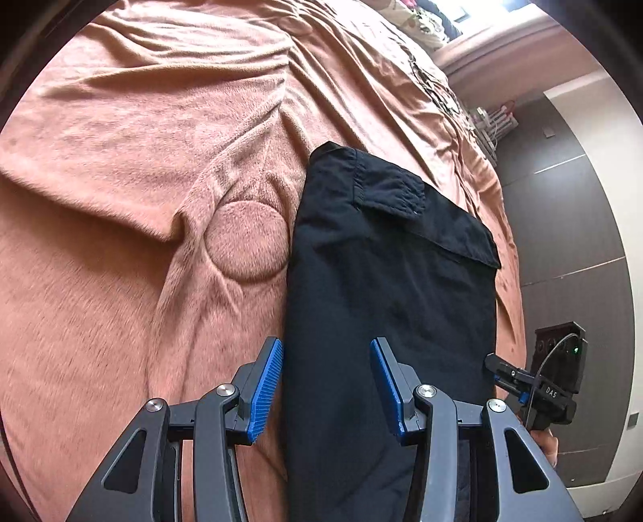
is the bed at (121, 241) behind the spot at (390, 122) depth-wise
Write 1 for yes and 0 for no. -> 0
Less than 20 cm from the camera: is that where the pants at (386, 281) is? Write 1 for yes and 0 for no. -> 1
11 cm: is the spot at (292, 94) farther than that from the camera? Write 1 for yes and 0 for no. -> 1
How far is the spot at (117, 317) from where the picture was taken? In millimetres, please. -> approx. 86 mm
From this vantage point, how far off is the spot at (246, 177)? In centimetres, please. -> approx. 14.7 cm
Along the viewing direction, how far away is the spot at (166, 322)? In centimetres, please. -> approx. 9.9 cm
